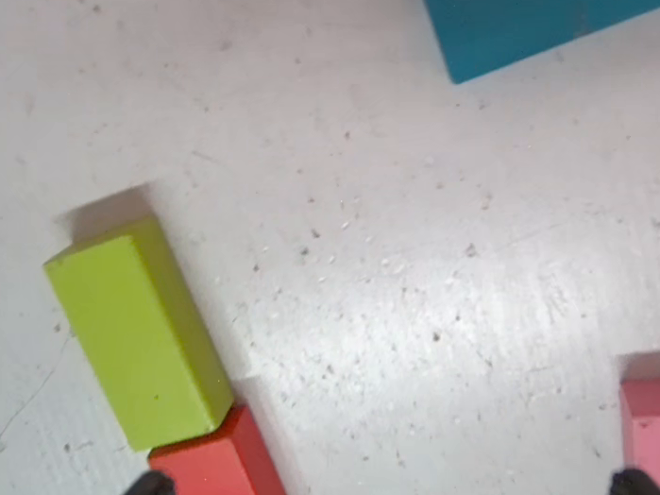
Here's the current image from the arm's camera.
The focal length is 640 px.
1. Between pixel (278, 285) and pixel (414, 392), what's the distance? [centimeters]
Roughly 5.1 cm.
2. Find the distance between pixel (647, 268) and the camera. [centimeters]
About 16.7 cm from the camera.
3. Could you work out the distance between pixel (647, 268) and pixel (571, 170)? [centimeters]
roughly 3.4 cm
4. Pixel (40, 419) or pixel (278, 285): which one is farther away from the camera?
Pixel (40, 419).
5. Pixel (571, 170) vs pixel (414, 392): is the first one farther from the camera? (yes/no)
No
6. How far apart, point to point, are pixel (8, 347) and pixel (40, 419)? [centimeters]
That's roughly 2.6 cm.
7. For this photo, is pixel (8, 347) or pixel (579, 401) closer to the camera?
Should be pixel (579, 401).
